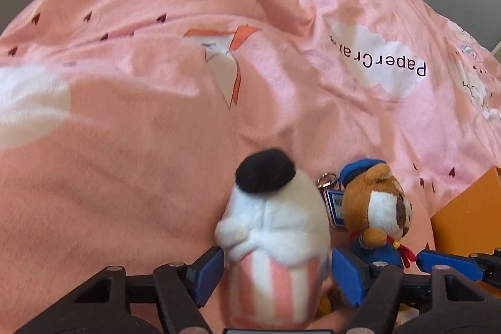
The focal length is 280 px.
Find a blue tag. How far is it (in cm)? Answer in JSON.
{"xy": [333, 197], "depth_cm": 20.9}
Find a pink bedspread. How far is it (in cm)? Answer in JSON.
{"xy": [122, 101], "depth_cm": 14.6}
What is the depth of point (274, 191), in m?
0.141
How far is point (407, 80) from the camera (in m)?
0.390
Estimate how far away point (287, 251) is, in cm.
13.2
